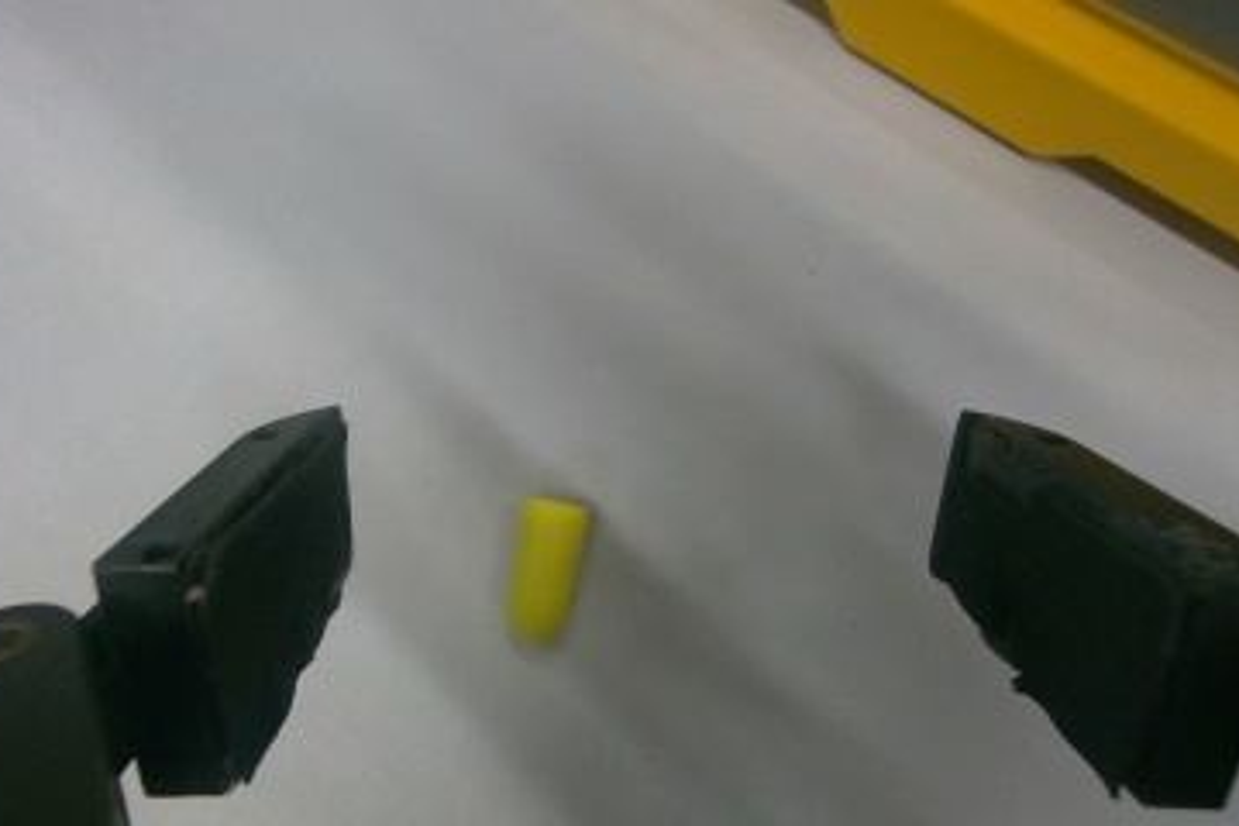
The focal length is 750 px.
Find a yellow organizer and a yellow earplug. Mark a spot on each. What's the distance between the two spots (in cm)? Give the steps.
Yellow organizer: pixel (1061, 77), depth ≈ 13.9 cm
Yellow earplug: pixel (548, 521), depth ≈ 12.9 cm
Difference in the image plane ≈ 12.6 cm
Depth difference = 13.9 − 12.9 = 1.0 cm
Straight-line distance = √(difference in the image plane² + depth difference²) = √(12.6² + 1.0²) = 12.6 cm
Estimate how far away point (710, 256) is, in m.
0.155
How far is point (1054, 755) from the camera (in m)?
0.125
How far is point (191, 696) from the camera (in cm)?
6.5
